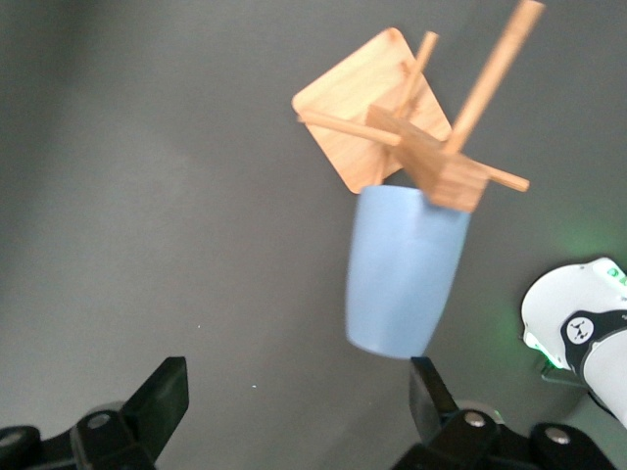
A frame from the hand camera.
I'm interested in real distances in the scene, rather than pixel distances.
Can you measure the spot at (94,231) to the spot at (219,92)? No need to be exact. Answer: Around 29 centimeters
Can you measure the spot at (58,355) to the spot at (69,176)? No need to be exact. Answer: Around 35 centimeters
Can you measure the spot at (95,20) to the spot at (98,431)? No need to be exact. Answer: Around 53 centimeters
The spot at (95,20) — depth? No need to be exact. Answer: Around 47 centimeters
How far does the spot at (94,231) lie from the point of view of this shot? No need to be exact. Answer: Around 58 centimeters
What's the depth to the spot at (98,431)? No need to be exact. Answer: Around 10 centimeters
